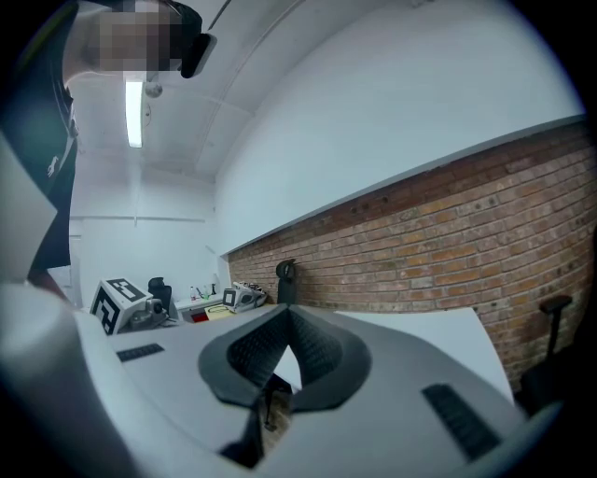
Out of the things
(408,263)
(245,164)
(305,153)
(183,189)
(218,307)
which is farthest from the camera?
(183,189)

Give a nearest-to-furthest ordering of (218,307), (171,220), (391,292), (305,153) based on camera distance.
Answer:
1. (391,292)
2. (305,153)
3. (218,307)
4. (171,220)

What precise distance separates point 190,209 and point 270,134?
187.4 cm

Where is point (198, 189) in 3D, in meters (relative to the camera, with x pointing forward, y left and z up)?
(2.213, 1.817, 0.909)

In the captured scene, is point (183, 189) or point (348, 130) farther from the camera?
point (183, 189)

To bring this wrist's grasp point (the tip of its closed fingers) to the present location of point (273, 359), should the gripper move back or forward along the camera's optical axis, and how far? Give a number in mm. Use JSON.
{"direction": "back", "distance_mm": 25}

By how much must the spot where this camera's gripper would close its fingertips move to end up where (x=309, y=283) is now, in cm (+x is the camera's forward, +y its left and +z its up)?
(91.2, -9.4, -27.8)

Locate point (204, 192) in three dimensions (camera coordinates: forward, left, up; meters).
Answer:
(2.288, 1.714, 0.848)

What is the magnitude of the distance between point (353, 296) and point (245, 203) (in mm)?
1332

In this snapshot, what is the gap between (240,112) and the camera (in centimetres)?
134.9

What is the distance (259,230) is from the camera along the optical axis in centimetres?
125.4

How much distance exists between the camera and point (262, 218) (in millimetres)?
1224

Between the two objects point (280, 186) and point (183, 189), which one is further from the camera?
point (183, 189)

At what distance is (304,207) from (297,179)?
8.48 inches

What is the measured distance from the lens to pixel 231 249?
1.751 metres

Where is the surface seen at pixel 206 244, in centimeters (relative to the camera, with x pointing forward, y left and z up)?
(214.8, 152.6, -9.3)

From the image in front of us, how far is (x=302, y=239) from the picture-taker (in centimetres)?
107.4

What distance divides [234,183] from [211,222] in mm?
1000

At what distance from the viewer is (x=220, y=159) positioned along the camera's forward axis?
205.9cm

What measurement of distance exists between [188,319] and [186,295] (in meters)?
0.408

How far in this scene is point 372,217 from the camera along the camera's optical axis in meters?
0.713

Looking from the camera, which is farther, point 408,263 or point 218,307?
point 218,307

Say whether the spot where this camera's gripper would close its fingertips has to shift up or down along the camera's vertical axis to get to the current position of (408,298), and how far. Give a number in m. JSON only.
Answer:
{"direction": "down", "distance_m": 0.243}

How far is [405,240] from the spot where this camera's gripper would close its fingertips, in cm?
72.7

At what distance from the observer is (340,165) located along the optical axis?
27.41 inches

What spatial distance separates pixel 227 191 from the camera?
6.275ft

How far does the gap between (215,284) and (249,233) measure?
1.345m
